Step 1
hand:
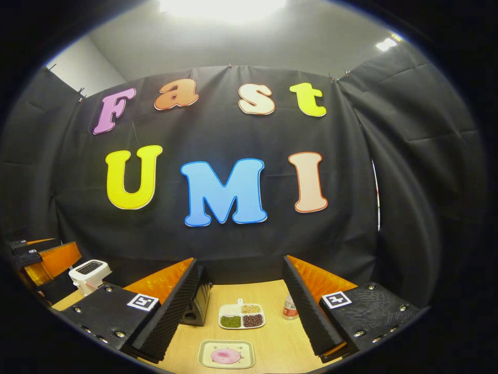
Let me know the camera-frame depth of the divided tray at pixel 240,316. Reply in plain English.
The camera's distance to the divided tray at pixel 240,316 comes out to 407 millimetres.
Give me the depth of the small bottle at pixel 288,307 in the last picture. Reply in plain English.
The camera depth at the small bottle at pixel 288,307 in the last picture is 369 millimetres.
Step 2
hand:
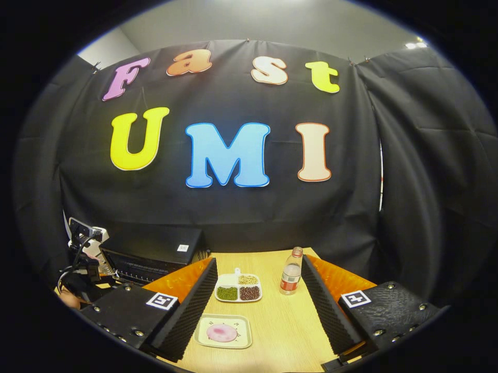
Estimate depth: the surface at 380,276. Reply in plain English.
As far as I can tell, the surface at 380,276 is 564 millimetres from the camera.
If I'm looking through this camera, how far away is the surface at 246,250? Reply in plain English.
From where the picture was taken, the surface at 246,250 is about 718 millimetres away.
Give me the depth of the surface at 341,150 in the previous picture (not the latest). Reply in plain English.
The camera sees the surface at 341,150 in the previous picture (not the latest) at a depth of 733 millimetres.
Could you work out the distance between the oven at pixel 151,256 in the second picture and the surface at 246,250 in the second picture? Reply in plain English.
The distance of the oven at pixel 151,256 in the second picture from the surface at 246,250 in the second picture is about 455 millimetres.
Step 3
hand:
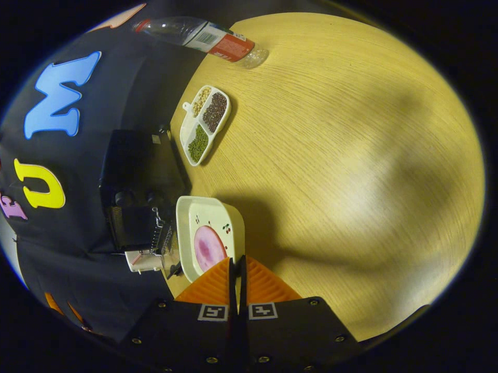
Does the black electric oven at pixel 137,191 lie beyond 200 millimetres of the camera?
Yes.
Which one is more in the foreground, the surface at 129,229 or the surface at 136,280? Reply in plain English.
Measured from the camera, the closer of the surface at 129,229 and the surface at 136,280 is the surface at 129,229.
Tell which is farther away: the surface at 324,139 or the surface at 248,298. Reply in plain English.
Of the surface at 324,139 and the surface at 248,298, the more remote from the camera is the surface at 324,139.
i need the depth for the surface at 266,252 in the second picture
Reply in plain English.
The range from the camera to the surface at 266,252 in the second picture is 730 millimetres.
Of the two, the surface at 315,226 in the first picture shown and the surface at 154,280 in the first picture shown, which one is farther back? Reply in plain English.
Seen from the camera, of the surface at 315,226 in the first picture shown and the surface at 154,280 in the first picture shown the further one is the surface at 315,226 in the first picture shown.
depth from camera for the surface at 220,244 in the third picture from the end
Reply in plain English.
The surface at 220,244 in the third picture from the end sits 651 millimetres from the camera.
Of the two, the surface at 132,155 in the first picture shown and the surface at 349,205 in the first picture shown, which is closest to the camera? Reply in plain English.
Between the surface at 132,155 in the first picture shown and the surface at 349,205 in the first picture shown, the lens is nearest to the surface at 132,155 in the first picture shown.
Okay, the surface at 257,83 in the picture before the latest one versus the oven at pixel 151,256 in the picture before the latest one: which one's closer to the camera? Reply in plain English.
Of the surface at 257,83 in the picture before the latest one and the oven at pixel 151,256 in the picture before the latest one, the camera is closer to the oven at pixel 151,256 in the picture before the latest one.
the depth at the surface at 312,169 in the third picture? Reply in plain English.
Measured from the camera, the surface at 312,169 in the third picture is 147 millimetres away.
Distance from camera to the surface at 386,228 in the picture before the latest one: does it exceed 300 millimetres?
Yes.
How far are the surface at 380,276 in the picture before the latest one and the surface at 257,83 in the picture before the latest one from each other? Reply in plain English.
As the crow flies, the surface at 380,276 in the picture before the latest one to the surface at 257,83 in the picture before the latest one is 1295 millimetres.
